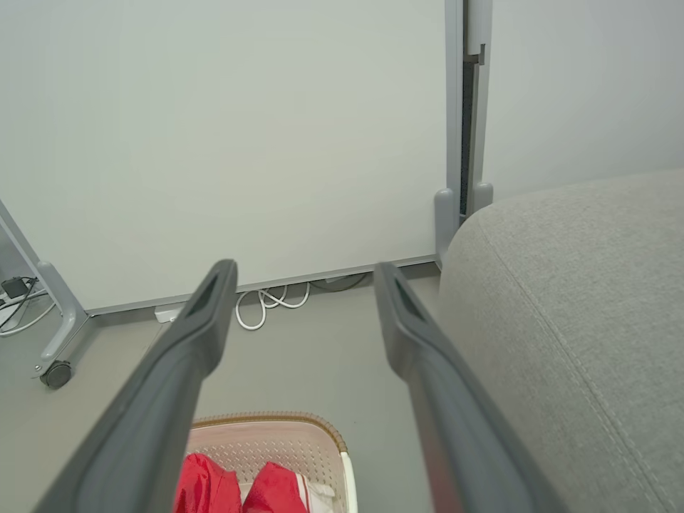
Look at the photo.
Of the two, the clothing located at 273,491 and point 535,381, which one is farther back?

The clothing located at 273,491.

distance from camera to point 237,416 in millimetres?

453mm.

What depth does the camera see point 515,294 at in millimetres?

339mm.

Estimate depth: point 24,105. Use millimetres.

587mm.

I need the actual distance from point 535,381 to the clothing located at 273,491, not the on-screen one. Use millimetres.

347mm.

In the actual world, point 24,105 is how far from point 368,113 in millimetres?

657mm.

